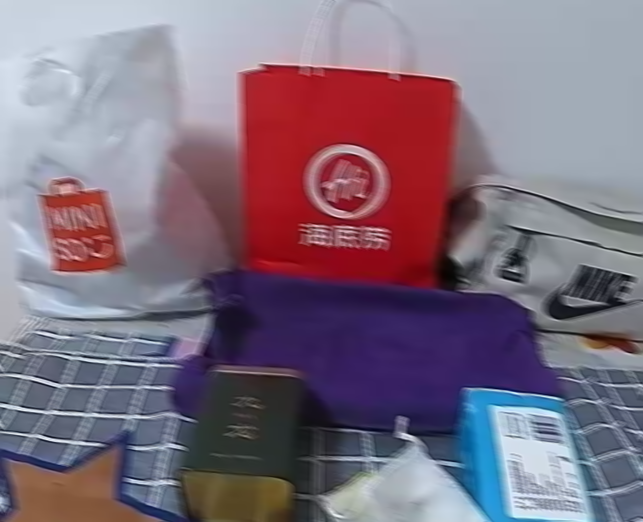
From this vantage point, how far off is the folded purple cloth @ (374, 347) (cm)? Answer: Approximately 56.7cm.
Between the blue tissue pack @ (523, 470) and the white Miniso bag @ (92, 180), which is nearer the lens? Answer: Going with the blue tissue pack.
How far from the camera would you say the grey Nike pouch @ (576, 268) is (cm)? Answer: Roughly 59.7cm from the viewpoint.
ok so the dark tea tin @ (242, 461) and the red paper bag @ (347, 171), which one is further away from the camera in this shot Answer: Farther: the red paper bag
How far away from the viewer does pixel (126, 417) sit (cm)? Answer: Estimated at 45.3cm.
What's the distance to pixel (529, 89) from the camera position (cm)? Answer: Roughly 65.7cm.
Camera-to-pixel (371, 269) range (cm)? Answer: The camera is 63.0cm from pixel (371, 269).
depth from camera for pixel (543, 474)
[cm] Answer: Roughly 33.8cm from the viewpoint.
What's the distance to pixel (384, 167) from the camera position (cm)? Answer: The camera is 58.1cm from pixel (384, 167).
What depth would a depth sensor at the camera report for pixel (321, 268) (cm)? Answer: About 63.4cm from the camera.
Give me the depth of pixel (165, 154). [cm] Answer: About 51.3cm from the camera.
